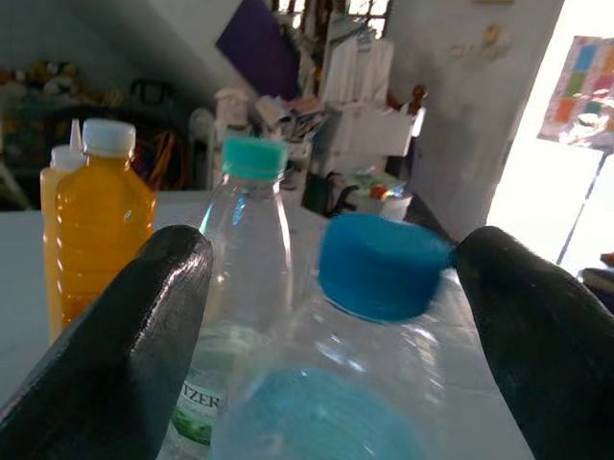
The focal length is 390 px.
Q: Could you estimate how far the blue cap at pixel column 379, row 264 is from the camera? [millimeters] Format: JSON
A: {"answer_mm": 86}
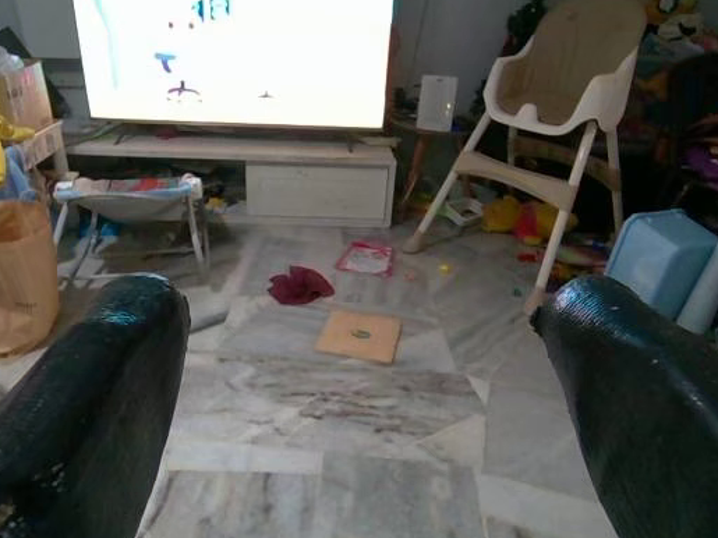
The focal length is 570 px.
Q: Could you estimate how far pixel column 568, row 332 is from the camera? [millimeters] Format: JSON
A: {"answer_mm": 98}
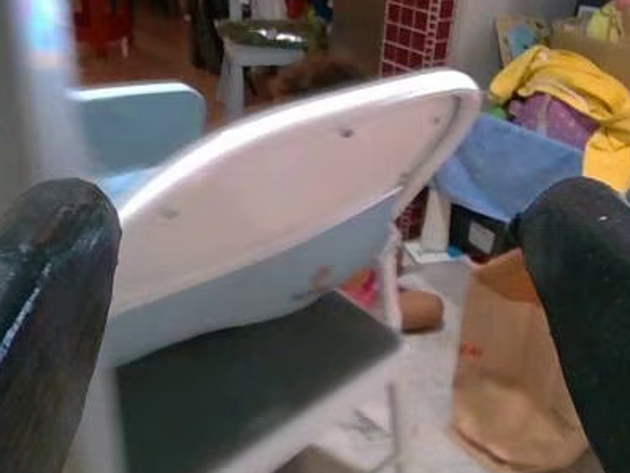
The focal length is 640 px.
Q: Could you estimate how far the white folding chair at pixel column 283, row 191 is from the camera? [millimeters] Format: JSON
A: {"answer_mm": 506}
